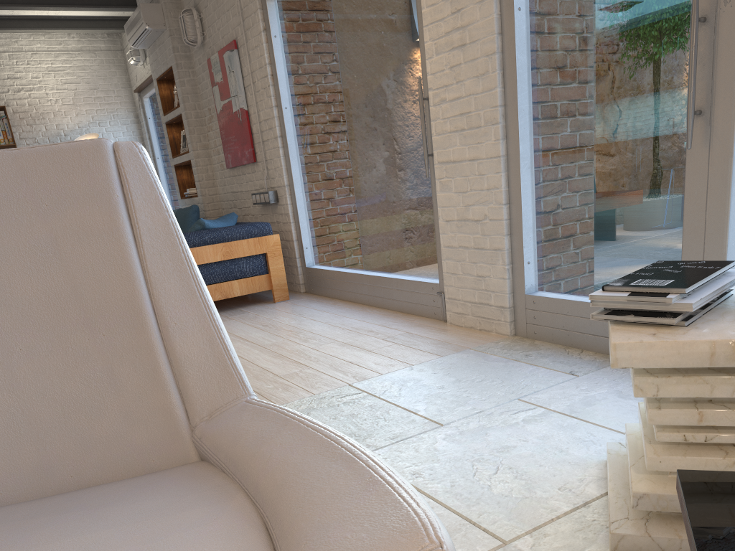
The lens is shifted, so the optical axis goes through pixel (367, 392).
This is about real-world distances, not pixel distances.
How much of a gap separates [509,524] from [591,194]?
175cm

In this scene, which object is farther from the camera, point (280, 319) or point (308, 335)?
point (280, 319)

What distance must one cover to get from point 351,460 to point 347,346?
106 inches

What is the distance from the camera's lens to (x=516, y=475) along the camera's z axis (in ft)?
6.00

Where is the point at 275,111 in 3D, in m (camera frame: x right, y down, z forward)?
(-0.73, -2.21, 4.92)

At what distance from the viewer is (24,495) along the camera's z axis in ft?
3.65

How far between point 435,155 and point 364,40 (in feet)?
3.43

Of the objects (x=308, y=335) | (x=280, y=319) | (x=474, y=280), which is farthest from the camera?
(x=280, y=319)

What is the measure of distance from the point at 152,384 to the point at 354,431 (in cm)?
122

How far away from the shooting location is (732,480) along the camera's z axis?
100 centimetres

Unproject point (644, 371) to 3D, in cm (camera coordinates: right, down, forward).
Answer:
(59, -4, 134)

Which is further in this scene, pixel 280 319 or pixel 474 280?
pixel 280 319

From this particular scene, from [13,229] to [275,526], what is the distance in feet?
2.47

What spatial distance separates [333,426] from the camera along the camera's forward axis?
237cm

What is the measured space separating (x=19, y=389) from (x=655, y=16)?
2447mm

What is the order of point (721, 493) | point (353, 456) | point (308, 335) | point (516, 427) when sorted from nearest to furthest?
point (353, 456)
point (721, 493)
point (516, 427)
point (308, 335)

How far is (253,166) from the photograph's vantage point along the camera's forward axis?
18.2 feet

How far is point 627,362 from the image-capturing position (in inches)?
49.7

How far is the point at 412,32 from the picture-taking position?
3.43 metres

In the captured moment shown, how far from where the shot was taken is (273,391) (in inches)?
113

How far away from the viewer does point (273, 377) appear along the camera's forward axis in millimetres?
3079

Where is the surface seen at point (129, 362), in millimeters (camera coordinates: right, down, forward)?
(-432, -53, 1136)

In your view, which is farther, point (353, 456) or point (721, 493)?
point (721, 493)
